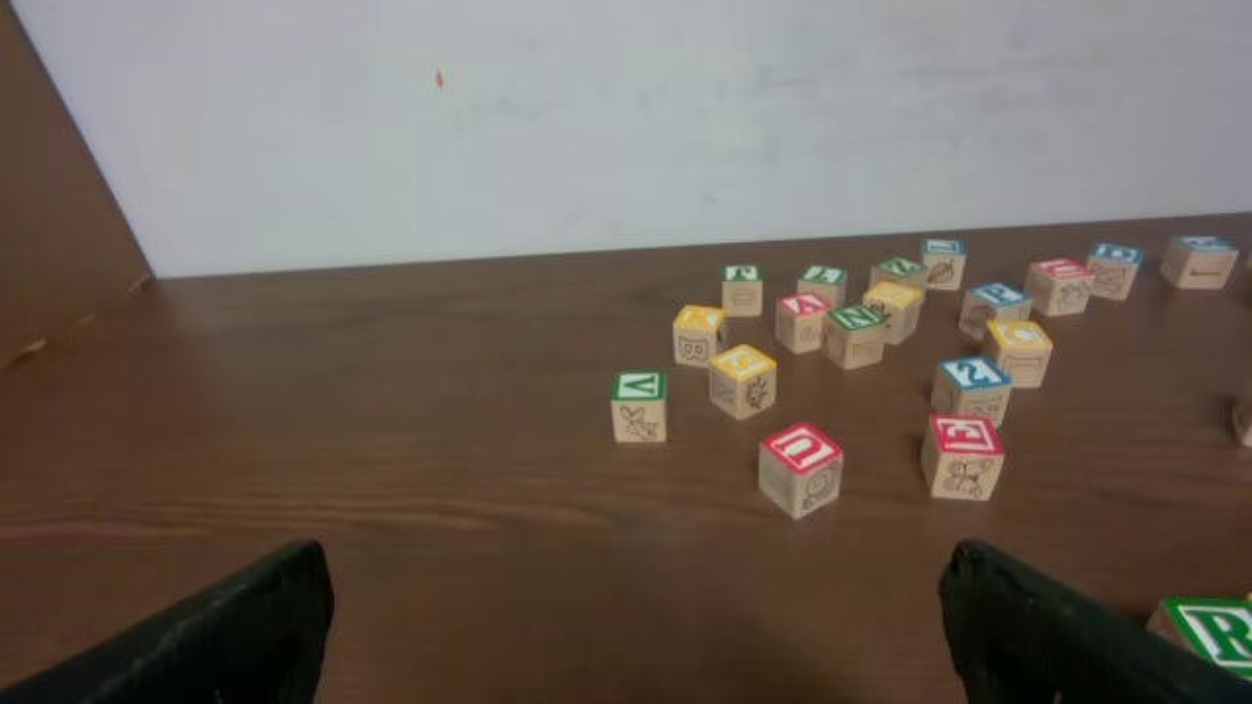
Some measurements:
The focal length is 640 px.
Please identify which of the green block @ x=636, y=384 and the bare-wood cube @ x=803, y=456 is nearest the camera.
That would be the bare-wood cube.

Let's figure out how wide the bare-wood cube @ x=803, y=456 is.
1.7 inches or so.

